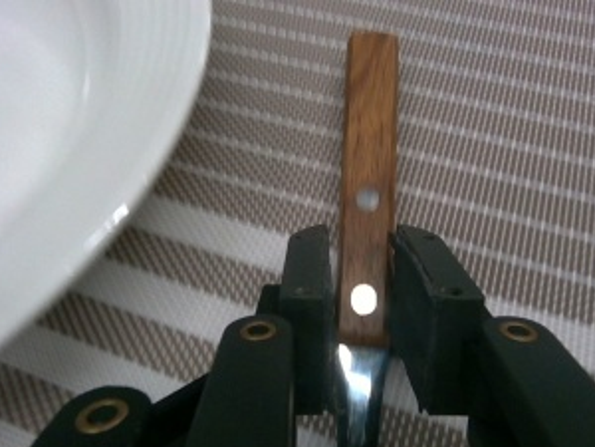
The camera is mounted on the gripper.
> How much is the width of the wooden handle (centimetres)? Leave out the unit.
1.2
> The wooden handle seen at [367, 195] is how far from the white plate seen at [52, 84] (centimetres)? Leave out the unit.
11.6
